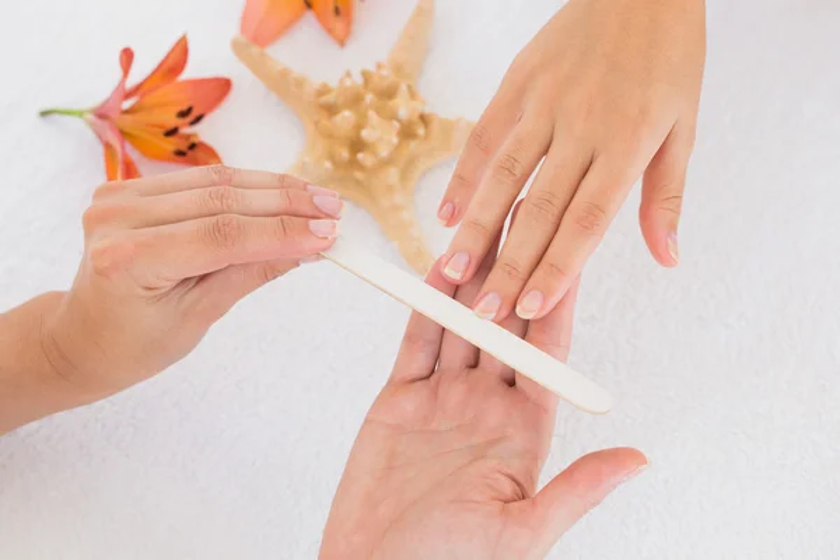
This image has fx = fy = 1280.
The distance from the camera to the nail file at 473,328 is 51.1 centimeters.
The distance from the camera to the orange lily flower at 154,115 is 67.9 centimeters.
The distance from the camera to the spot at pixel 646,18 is 57.9 centimeters.
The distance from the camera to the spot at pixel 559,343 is 53.8 centimeters.
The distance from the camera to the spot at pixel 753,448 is 63.3 centimeters.
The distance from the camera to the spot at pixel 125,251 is 51.9 centimeters.
